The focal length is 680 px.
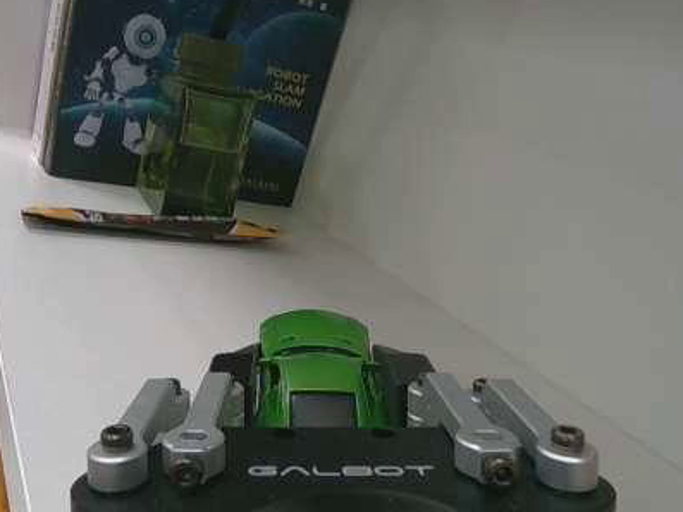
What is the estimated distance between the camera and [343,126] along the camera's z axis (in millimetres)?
484

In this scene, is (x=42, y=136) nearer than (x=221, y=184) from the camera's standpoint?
No

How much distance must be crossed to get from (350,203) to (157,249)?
0.510 ft

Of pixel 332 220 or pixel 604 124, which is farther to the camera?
pixel 332 220

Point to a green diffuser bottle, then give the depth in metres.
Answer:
[198, 150], 0.399 metres

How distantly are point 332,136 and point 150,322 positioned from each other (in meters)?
0.254

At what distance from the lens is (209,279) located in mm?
342

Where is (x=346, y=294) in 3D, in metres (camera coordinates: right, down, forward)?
(0.002, 0.021, 0.376)

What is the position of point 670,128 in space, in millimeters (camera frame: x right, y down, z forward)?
(135, -53, 286)

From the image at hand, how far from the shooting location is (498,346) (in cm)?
35.4

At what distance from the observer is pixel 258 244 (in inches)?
16.48

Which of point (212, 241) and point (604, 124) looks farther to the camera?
point (212, 241)

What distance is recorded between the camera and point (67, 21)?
1.398ft

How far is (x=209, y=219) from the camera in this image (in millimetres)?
401

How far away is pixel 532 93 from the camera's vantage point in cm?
34.5

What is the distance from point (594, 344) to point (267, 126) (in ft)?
0.948

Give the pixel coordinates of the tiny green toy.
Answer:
(319, 380)

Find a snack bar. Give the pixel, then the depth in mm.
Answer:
(152, 222), 378 mm

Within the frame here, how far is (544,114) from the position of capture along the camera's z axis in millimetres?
339

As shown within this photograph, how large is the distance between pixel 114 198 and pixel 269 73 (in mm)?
145
